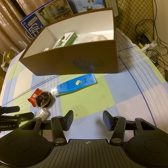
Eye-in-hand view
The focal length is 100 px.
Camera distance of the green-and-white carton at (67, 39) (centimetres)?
39.7 cm
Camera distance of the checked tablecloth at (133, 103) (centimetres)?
21.0 cm
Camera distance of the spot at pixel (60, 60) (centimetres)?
27.0 cm
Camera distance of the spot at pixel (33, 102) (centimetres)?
29.9 cm
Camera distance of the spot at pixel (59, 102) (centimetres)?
28.7 cm
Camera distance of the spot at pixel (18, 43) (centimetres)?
137.9 cm
